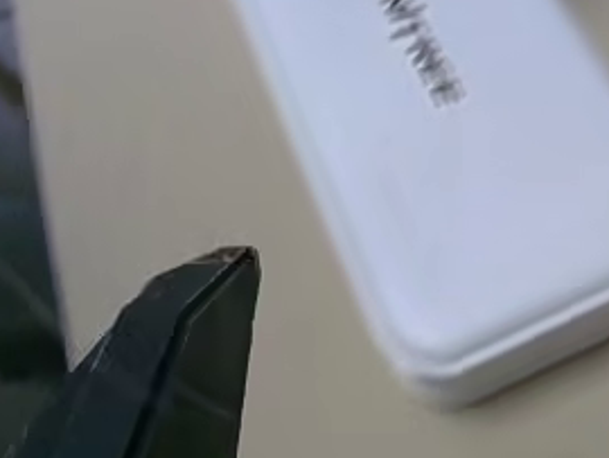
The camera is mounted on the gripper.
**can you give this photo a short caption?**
a dark pointed gripper tip near a white, rounded object with lettering on it.

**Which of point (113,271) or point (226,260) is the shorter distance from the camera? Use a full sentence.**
Of the two, point (113,271) and point (226,260), the one nearest the camera is point (226,260).

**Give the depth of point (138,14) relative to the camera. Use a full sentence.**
The distance between the camera and point (138,14) comes out to 32.0 centimeters.

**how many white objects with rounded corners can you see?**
just one

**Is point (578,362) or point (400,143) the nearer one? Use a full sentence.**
Of point (578,362) and point (400,143), the shallower in depth is point (578,362).

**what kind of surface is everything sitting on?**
it's a plain, smooth beige surface.

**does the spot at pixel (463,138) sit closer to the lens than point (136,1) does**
Yes.

